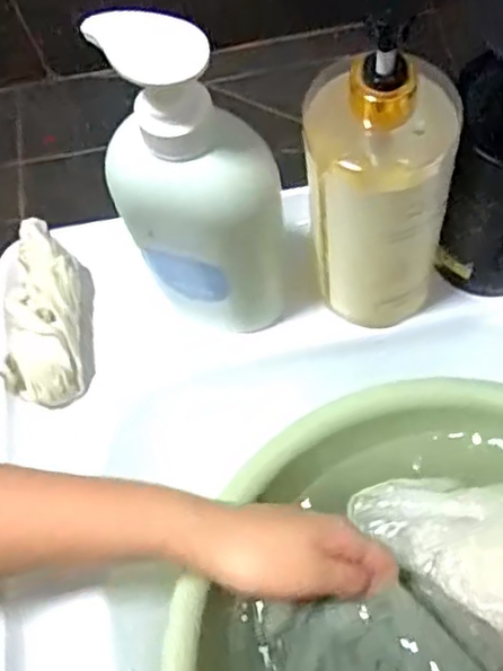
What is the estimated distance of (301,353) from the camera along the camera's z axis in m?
0.498

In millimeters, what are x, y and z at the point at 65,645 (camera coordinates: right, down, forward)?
(-102, 171, 430)

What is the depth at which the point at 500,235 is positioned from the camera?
0.453 metres

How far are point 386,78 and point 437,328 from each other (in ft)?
0.674

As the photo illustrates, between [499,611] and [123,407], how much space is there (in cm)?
26.0

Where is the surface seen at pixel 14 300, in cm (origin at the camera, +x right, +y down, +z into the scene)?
(-14.8, -2.2, 49.0)

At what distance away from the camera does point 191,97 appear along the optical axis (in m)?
0.342

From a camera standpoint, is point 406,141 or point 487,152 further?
point 487,152

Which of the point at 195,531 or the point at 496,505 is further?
the point at 496,505

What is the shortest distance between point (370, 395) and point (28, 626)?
23.5 centimetres

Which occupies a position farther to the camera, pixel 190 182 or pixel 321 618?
pixel 321 618

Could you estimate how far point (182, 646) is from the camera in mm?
411

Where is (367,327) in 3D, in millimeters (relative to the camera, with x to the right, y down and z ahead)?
(76, -5, 493)

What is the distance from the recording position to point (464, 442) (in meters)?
0.477

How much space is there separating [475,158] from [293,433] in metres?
0.196

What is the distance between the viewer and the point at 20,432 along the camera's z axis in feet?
1.587

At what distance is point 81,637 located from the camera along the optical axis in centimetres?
43.3

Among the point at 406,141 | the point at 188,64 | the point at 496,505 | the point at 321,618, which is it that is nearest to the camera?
the point at 188,64

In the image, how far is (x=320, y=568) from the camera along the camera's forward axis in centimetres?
37.5

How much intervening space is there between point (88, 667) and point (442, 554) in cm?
21.6

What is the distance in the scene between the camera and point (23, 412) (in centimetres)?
48.4

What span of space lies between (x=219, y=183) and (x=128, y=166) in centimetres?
4.6

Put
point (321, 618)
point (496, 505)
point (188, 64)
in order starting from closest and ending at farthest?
point (188, 64) < point (321, 618) < point (496, 505)
